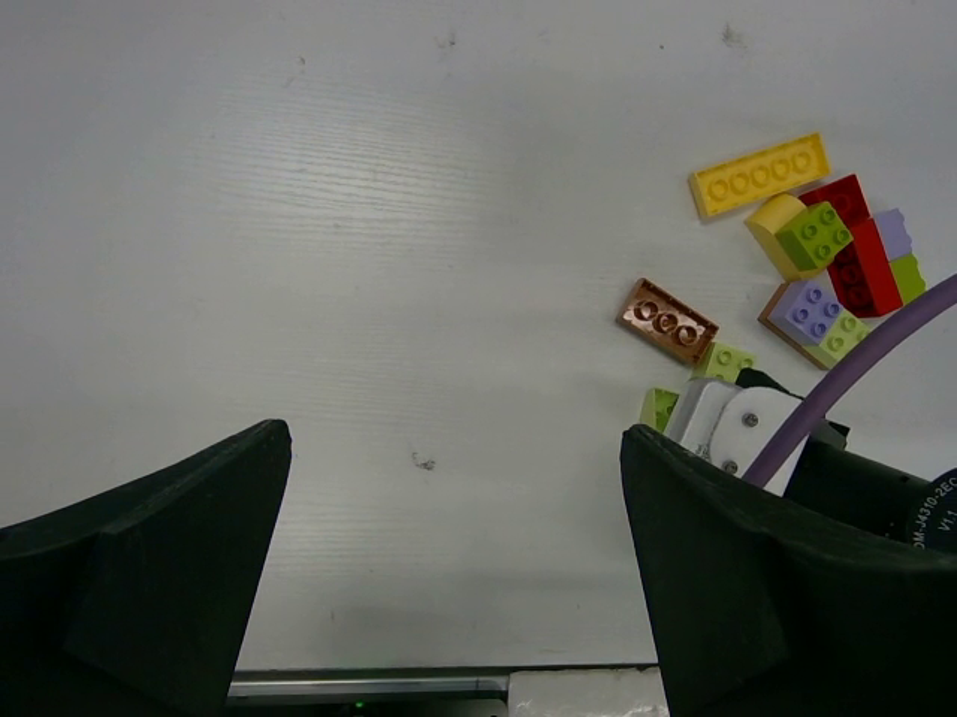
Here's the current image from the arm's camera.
**From the camera's perspective, if the gripper moves sideways to knock the lavender brick near <805, 312> aside, is the gripper side farthest from the lavender brick near <805, 312> its left or right?**
Left

**If the gripper moved sideways into the small lime brick near <722, 362>, which side of the gripper, right or left, would trail behind the contact, as the camera sees it?**
Left

**Of the two sideways gaps around the lavender brick near <805, 312>, is the gap to the left border the larger one?**
Yes

**Which half, bottom or top, does the small lime brick near <722, 362> occupy after the frame is given a three-quarter turn clockwise?**
Top

